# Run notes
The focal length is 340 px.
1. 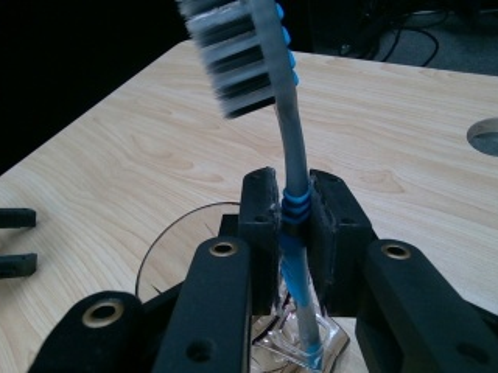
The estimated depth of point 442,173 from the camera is 27.5 cm.
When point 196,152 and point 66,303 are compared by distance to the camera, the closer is point 66,303.
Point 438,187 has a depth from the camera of 26.8 cm.
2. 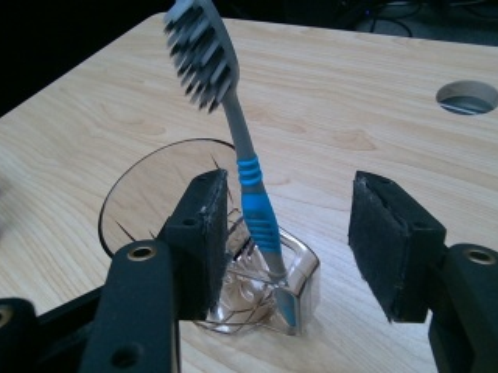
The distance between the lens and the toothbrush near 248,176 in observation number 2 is 10.1 cm.
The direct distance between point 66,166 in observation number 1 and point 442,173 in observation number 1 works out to 45.7 cm.
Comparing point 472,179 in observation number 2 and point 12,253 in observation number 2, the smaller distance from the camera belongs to point 472,179 in observation number 2.
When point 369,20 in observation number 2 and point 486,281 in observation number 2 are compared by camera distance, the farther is point 369,20 in observation number 2.
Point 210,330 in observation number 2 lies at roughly 21.2 cm from the camera.
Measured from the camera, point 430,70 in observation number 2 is 32.5 cm away.
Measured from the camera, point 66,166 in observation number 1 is 47.2 cm away.
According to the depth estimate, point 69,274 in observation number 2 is 28.1 cm from the camera.
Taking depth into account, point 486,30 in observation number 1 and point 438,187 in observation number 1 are 156.1 cm apart.
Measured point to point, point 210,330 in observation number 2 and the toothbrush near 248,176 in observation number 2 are 14.6 cm apart.
